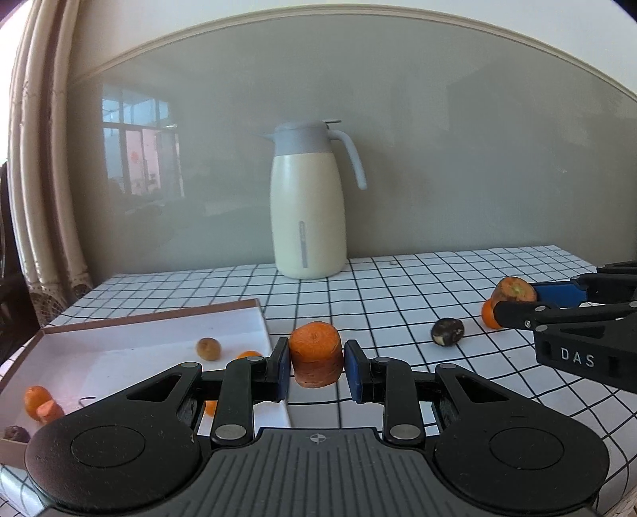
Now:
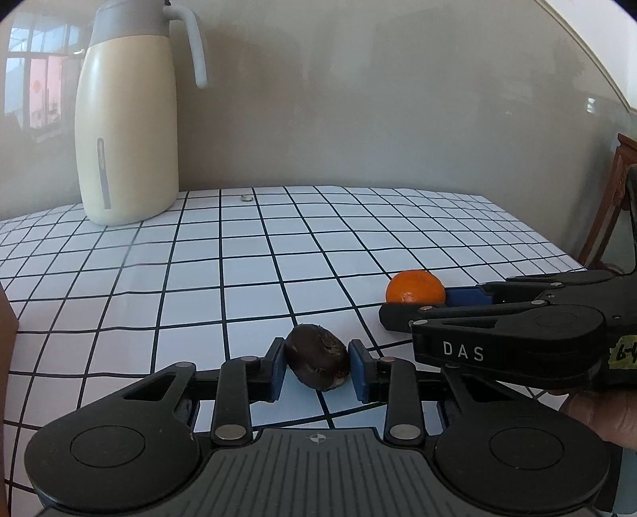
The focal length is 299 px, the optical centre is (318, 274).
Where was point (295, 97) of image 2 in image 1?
[415, 189]
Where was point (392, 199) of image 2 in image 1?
[487, 257]
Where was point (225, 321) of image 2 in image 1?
[407, 325]
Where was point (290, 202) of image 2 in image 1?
[422, 264]
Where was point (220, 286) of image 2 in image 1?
[398, 310]
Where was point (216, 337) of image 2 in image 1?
[405, 331]
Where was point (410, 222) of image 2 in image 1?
[500, 271]
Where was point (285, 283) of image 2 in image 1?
[433, 308]
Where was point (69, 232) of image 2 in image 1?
[269, 282]
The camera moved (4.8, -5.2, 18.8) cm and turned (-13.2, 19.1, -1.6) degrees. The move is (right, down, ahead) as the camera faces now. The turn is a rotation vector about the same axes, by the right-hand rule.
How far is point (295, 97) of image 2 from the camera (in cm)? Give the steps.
Match in image 1: (415, 189)
Lens distortion: too large to triangulate
Depth by eye ~ 37.1 cm
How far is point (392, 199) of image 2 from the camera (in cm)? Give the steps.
Match in image 1: (487, 257)
Lens distortion: too large to triangulate
Depth by eye ~ 43.6 cm
